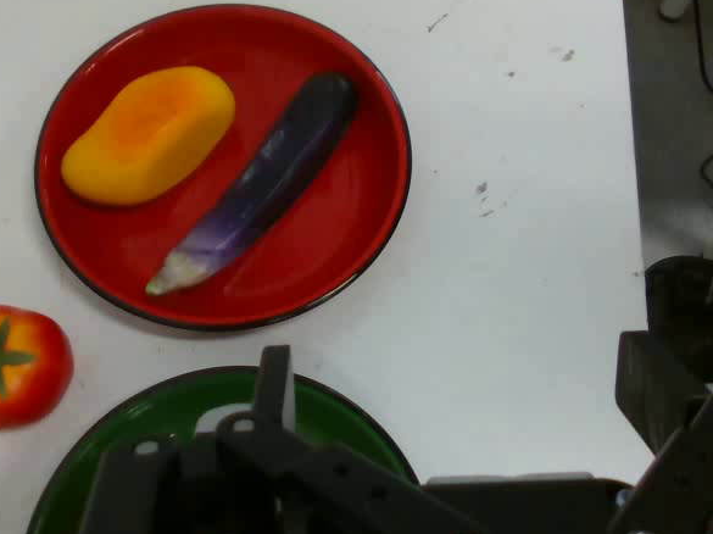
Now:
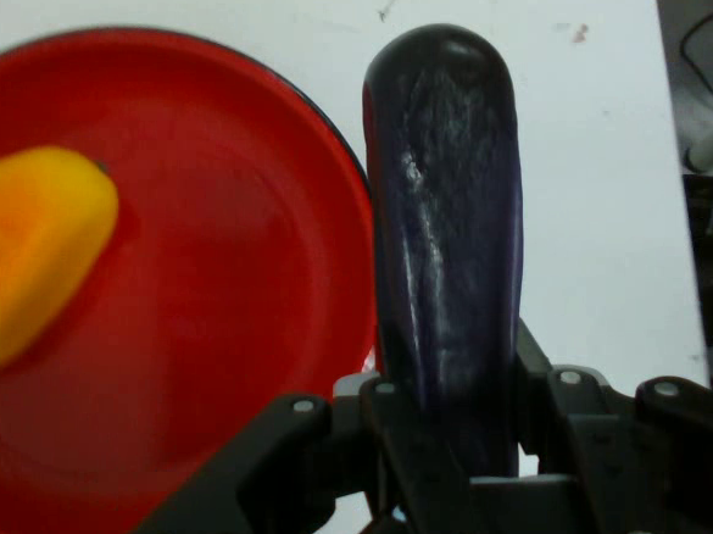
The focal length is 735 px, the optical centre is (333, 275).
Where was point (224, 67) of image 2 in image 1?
[318, 34]
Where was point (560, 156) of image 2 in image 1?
[545, 129]
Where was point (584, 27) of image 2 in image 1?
[571, 51]
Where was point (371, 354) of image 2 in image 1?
[392, 215]
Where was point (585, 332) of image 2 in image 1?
[551, 243]
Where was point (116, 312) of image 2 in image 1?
[221, 186]
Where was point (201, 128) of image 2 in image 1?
[296, 79]
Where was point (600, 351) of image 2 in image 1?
[561, 258]
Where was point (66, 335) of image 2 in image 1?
[186, 195]
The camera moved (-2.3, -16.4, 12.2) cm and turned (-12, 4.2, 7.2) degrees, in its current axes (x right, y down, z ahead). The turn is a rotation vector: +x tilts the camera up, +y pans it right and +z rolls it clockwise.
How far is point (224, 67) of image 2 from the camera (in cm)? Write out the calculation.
Same point in image 1: (318, 34)
Lens distortion: small
With the camera's turn undone = (318, 34) rotated by (12, -4.2, -7.2) degrees = (216, -146)
Disparity in y = -146 - 67 = -213 px
Pixels from centre = -146 - 275 = -421 px
Depth = (focal length * move down - pixels from centre * move ahead) / disparity = (735 * (-16.4) - (-421) * 12.2) / (-213) = (-12054 - (-5136.2)) / (-213) = -6917.8 / (-213) = 32.5 cm
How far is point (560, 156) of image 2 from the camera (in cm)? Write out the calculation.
Same point in image 1: (545, 129)
Lens distortion: small
With the camera's turn undone = (545, 129) rotated by (12, -4.2, -7.2) degrees = (470, -60)
Disparity in y = -60 - 156 = -216 px
Pixels from centre = -60 - 275 = -335 px
Depth = (focal length * move down - pixels from centre * move ahead) / disparity = (735 * (-16.4) - (-335) * 12.2) / (-216) = (-12054 - (-4087)) / (-216) = -7967 / (-216) = 36.9 cm
